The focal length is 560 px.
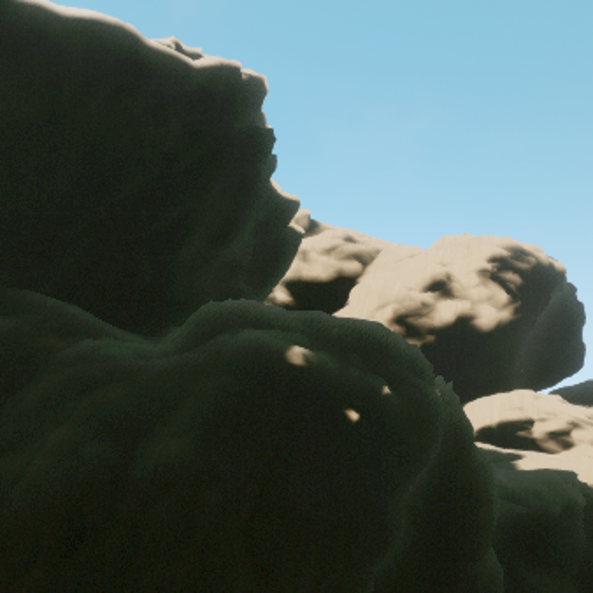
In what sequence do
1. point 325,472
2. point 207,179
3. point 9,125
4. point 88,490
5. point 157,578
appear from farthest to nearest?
point 207,179 > point 9,125 > point 325,472 > point 88,490 > point 157,578

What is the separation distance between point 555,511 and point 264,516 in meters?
16.4

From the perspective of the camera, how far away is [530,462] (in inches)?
1450

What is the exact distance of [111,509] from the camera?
1276 cm

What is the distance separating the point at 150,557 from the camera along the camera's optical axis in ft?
39.0

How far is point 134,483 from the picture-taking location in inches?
518

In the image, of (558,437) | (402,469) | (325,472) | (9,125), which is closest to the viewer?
(325,472)

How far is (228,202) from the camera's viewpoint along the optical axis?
122 feet

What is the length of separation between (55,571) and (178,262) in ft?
69.0

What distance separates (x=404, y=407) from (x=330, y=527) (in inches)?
164

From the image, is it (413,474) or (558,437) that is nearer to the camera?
(413,474)

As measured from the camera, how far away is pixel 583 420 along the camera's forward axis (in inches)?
2650

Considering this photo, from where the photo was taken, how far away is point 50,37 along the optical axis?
92.5 feet

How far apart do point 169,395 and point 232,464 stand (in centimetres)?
364

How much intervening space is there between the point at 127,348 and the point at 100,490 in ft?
25.8

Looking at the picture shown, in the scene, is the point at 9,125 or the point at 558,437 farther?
the point at 558,437

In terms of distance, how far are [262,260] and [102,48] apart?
88.1ft

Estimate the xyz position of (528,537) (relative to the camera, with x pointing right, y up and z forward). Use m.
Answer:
(8.94, -9.60, 24.84)

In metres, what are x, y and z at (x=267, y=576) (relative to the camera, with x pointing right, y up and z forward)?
(-0.70, -5.79, 11.91)

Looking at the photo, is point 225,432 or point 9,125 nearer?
point 225,432

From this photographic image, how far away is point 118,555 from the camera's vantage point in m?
11.9

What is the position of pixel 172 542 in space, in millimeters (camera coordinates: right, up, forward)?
(-2714, -5276, 11909)

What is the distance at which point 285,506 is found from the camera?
13020mm
